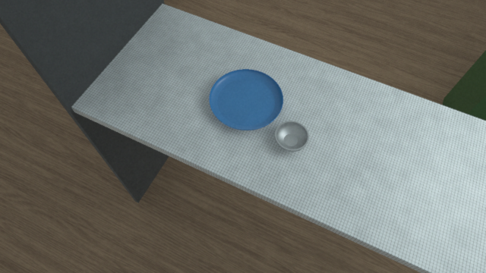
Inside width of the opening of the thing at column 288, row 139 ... 0.091 m
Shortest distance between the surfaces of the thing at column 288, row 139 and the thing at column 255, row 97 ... 0.025 m
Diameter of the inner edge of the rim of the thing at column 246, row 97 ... 0.228 m
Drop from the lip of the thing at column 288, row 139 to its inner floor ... 0.029 m
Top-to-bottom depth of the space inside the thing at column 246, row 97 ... 0.019 m
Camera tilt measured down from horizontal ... 61°
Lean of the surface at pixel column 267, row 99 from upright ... 90°
